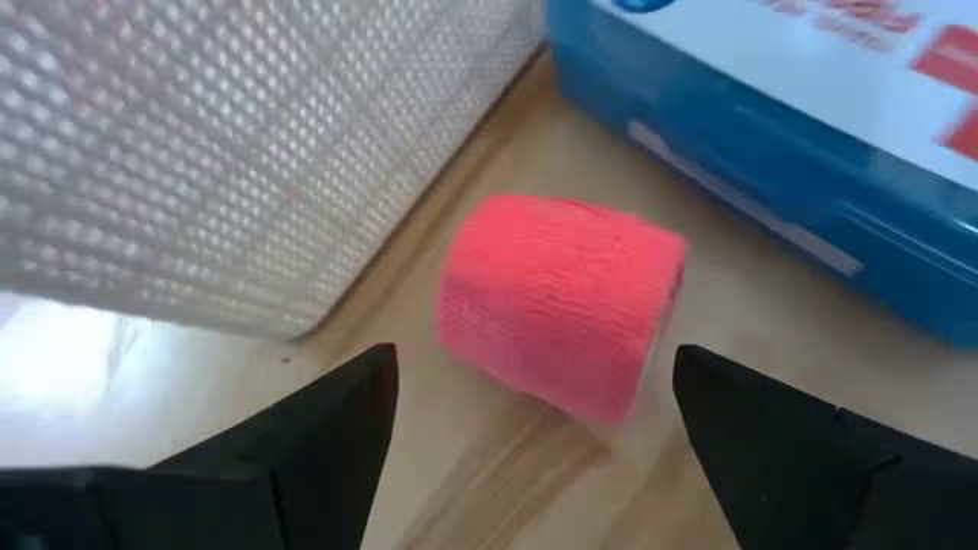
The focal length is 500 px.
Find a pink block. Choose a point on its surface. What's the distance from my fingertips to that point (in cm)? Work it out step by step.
Where the fingertips would meet: at (539, 365), depth ~ 11.0 cm
Pink block: at (558, 303), depth ~ 10.7 cm
Forward = object depth - fingertip depth = 10.7 - 11.0 = -0.3 cm
Right of the fingertips ~ 0.4 cm
Down from the fingertips ~ -1.4 cm
Straight-line distance = sqrt(forward**2 + right**2 + down**2) = sqrt((-0.3)**2 + 0.4**2 + (-1.4)**2) = 1.5 cm
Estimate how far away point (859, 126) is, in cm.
10.9
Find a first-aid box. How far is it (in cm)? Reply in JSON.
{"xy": [795, 138], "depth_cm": 11.4}
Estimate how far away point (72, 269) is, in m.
0.094
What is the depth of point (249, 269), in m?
0.129
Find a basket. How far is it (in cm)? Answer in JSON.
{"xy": [229, 153], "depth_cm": 10.7}
